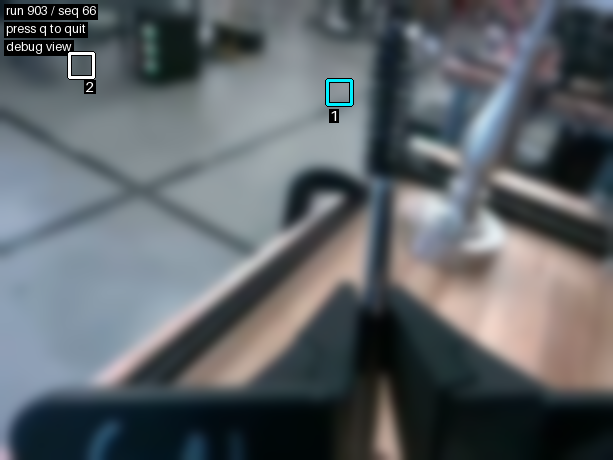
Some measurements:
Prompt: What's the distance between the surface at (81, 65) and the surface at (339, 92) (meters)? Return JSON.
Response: {"result_m": 2.09}

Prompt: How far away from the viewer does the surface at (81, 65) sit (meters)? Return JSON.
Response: {"result_m": 3.31}

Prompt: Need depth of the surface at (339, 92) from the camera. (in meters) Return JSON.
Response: {"result_m": 3.79}

